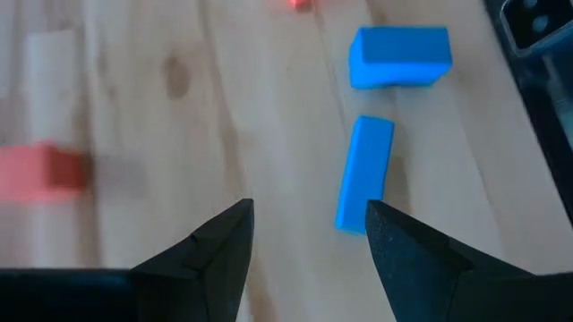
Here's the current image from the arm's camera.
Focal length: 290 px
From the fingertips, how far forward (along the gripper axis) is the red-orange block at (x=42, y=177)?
0.060 m

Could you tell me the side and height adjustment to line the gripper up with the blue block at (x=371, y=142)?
0.044 m to the right, 0.003 m up

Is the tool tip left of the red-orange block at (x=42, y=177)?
nope

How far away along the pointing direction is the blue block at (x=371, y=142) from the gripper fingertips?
0.088 m

